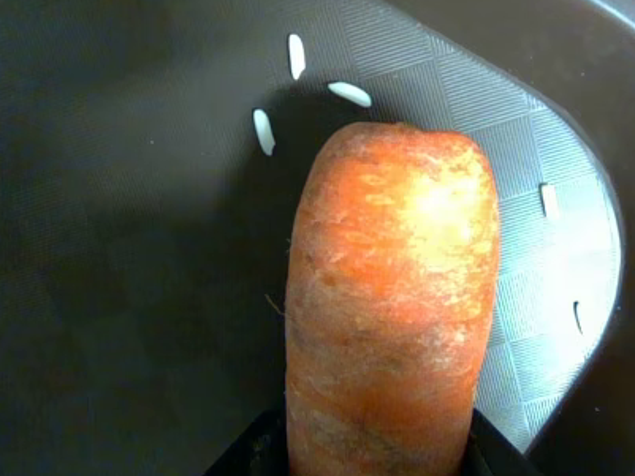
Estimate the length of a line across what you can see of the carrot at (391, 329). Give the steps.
Physical size ≈ 2.9 cm
Edges: (287, 329), (488, 329)
Size in pixels = 488 - 287 = 201 px
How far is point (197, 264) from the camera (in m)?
0.089
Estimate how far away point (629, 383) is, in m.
0.086
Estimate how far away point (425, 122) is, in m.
0.083
